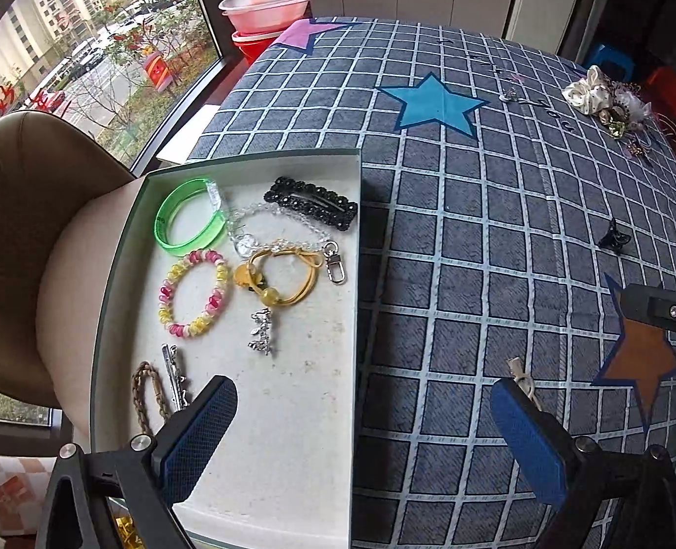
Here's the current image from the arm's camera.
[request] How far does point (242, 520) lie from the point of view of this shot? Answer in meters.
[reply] 0.157 meters
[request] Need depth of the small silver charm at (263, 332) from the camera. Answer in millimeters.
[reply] 207 millimeters
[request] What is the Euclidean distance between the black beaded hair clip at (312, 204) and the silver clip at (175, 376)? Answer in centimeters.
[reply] 17.1 centimeters
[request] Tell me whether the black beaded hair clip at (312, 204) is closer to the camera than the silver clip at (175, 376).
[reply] No
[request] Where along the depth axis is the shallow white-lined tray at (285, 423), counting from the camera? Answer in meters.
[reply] 0.184 meters
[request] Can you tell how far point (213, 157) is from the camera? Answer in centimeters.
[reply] 29.0 centimeters
